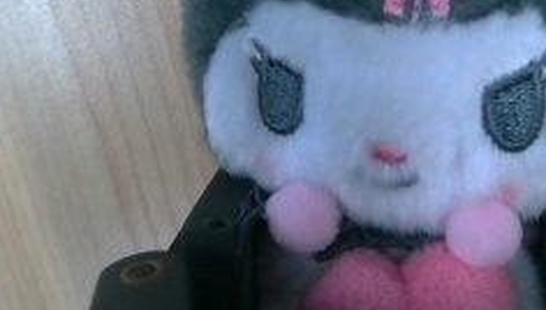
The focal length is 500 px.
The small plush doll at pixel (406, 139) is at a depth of 6.8 cm.
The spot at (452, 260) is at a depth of 7.1 cm.
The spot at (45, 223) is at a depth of 13.3 cm.
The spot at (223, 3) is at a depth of 7.4 cm.
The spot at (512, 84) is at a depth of 6.5 cm.
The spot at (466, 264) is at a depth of 7.0 cm.
